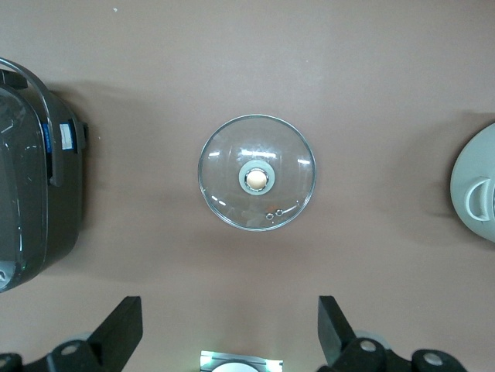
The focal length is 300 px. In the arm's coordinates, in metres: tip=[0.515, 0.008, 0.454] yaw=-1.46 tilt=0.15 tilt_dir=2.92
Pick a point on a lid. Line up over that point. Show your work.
Lid: at (257, 173)
Where the gripper would land: (255, 171)
Offset right in the picture: about 0.004 m
Offset up in the picture: about -0.002 m
Picture right, in the arm's axes = (cos(yaw), sin(yaw)) = (cos(-1.46), sin(-1.46)) = (0.111, -0.994)
Picture up, in the arm's axes = (-sin(yaw), cos(yaw)) = (0.994, 0.111)
Move = offset right * picture right + offset up * picture up = 0.004 * (0.111, -0.994) + (-0.002) * (0.994, 0.111) = (-0.002, -0.004) m
New position = tip + move = (0.515, 0.008) + (-0.002, -0.004) = (0.513, 0.004) m
Distance to move = sqrt((-0.002)^2 + (-0.004)^2) = 0.004 m
Lined up to begin with (within 0.02 m)? 0.004 < 0.02, so yes
